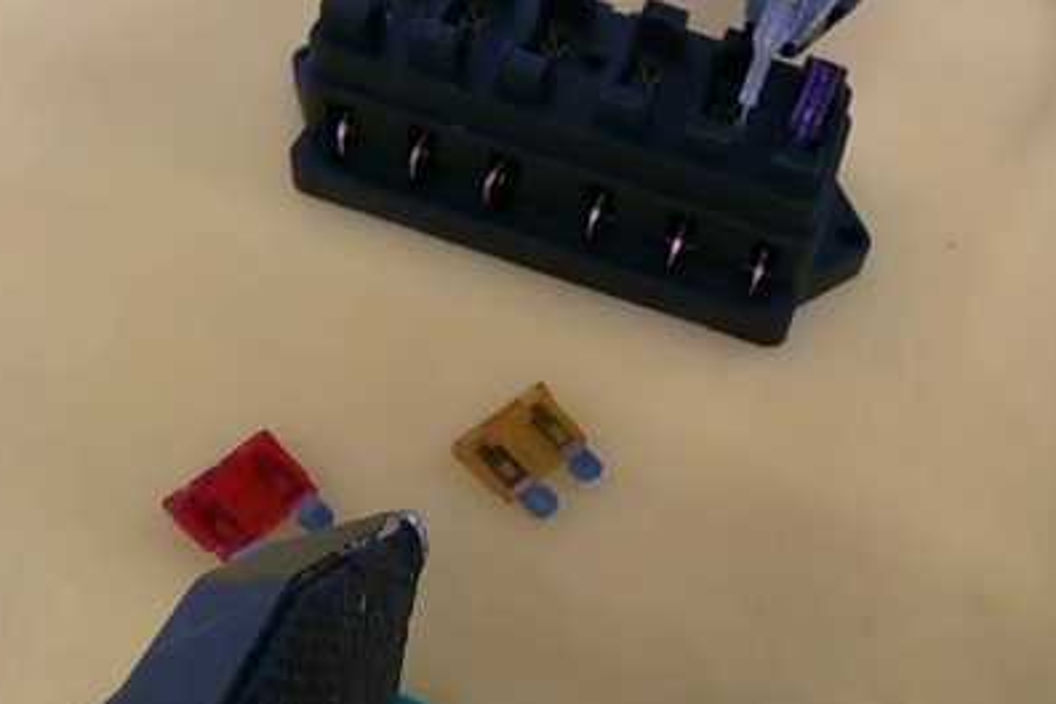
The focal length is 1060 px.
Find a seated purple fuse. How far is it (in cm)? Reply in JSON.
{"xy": [817, 94], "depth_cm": 17.3}
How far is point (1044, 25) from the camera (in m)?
0.246
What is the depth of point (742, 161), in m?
0.175
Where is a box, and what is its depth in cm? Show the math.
Location: (582, 158)
Opposite edges: (310, 38), (859, 221)
Size in the image = √((859 - 310)² + (221 - 38)²) = 579 px
Actual size ≈ 10.2 cm
Depth = focal length · actual size / size in the image = 1060 · 10.2 / 579 = 18.7 cm
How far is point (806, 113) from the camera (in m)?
0.173
